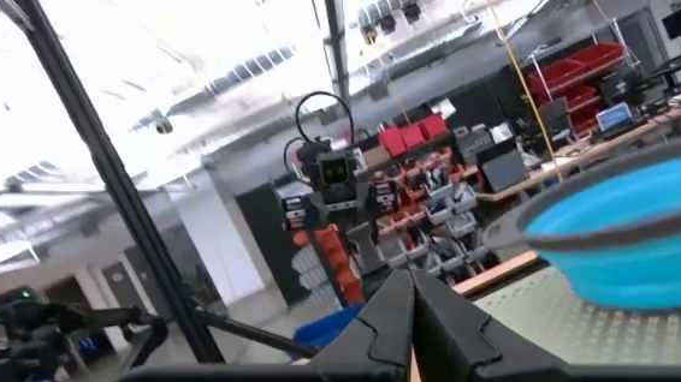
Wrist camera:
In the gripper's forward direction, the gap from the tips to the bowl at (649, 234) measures 106 mm.
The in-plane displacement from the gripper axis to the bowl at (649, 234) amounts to 148 mm right and 30 mm down.
